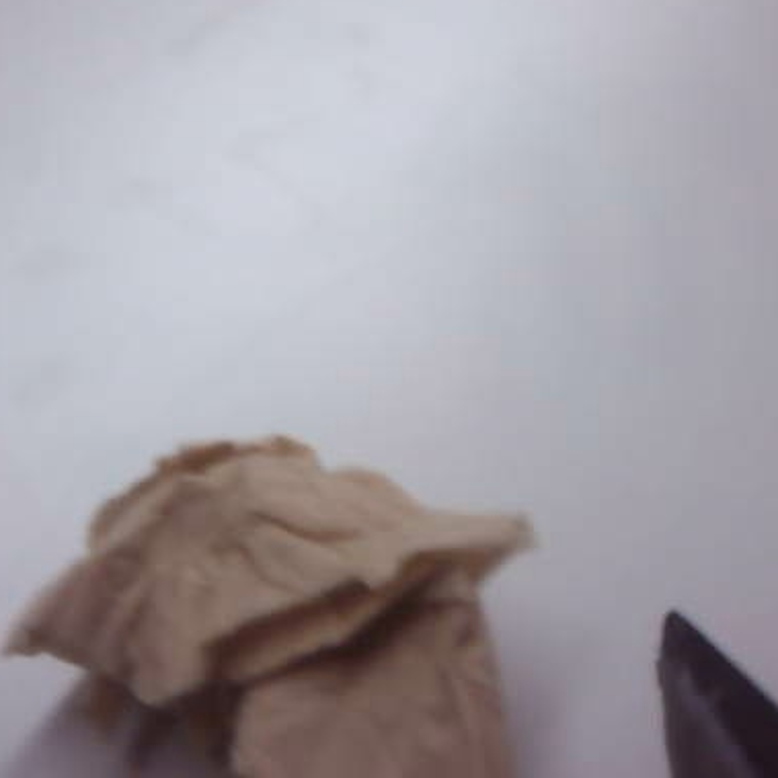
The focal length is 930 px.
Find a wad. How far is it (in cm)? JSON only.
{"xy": [288, 584], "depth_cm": 12.2}
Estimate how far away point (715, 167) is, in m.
0.238
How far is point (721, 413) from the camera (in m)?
0.198
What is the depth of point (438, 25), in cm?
24.6
